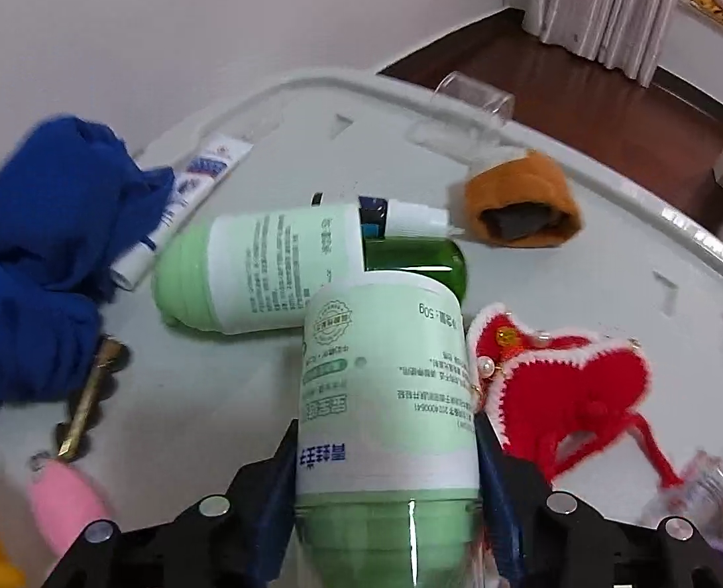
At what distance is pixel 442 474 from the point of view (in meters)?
0.077

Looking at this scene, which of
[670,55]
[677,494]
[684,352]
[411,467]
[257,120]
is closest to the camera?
[411,467]

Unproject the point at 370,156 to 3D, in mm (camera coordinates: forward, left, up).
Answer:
(231, -4, 81)

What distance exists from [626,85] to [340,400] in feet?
5.719

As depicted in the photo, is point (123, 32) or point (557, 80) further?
point (557, 80)

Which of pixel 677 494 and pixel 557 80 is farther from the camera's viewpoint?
pixel 557 80

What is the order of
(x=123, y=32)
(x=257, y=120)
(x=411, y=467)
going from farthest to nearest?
1. (x=123, y=32)
2. (x=257, y=120)
3. (x=411, y=467)

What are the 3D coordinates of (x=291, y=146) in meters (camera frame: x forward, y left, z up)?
(0.239, 0.044, 0.092)

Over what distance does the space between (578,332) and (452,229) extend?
0.076 m

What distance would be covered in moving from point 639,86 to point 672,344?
1.694 meters

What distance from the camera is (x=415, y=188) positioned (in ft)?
0.704

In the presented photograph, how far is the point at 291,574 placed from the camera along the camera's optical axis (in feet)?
0.367

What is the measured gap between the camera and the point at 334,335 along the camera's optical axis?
9.7 cm

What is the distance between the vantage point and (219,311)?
0.443ft

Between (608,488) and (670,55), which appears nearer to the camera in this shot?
(608,488)

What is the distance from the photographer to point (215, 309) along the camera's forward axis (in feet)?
0.442

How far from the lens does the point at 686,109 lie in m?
1.156

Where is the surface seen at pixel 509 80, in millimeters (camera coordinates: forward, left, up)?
(1116, -455, 695)

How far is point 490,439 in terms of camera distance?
0.091 m

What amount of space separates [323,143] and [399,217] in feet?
0.314

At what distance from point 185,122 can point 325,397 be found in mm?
256

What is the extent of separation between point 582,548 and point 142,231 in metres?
0.199

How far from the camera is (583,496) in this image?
124 mm
